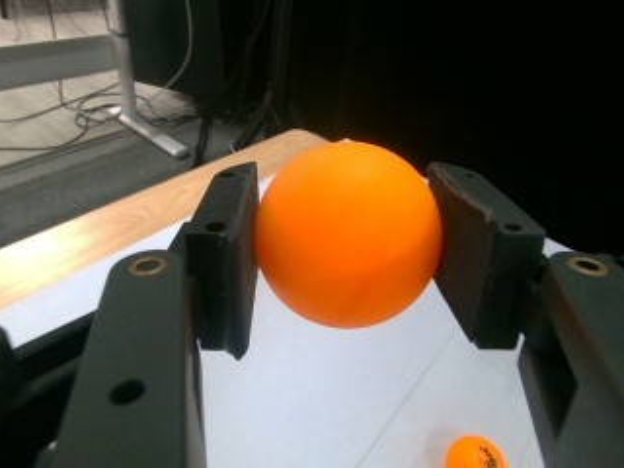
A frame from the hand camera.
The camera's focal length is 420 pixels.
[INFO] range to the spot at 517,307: 8.5 centimeters
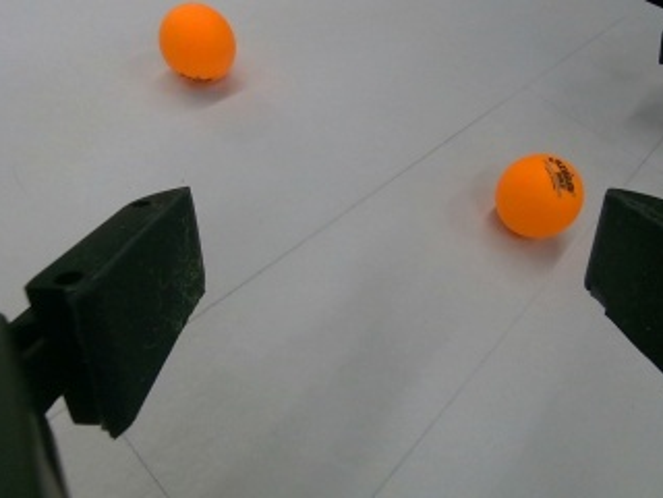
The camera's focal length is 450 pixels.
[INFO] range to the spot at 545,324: 19.0 centimeters
